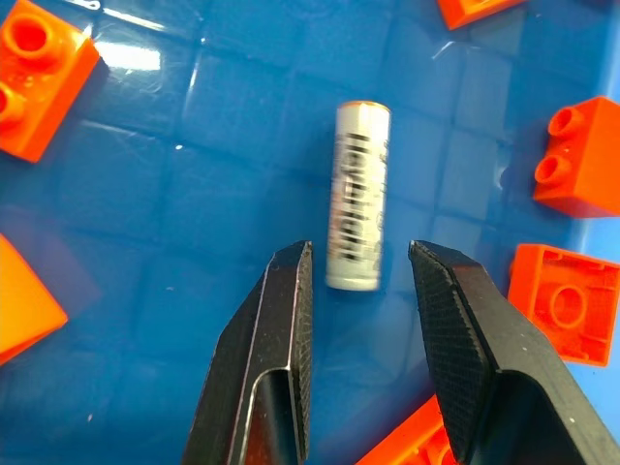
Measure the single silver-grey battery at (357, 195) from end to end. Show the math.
True size ≈ 5.3 cm
Endpoints: (351, 289), (364, 101)
Apparent size = sqrt((364 - 351)^2 + (289 - 101)^2) = 188 px
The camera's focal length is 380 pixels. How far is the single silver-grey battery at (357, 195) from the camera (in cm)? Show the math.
Depth = focal length * true size / apparent size = 380 * 5.3 / 188 = 10.7 cm
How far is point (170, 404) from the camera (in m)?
0.103
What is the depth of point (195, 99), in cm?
10.8
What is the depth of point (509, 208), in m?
0.129
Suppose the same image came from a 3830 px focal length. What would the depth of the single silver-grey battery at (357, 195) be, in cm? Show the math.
Depth = focal length * true size / apparent size = 3830 * 5.3 / 188 = 108.0 cm
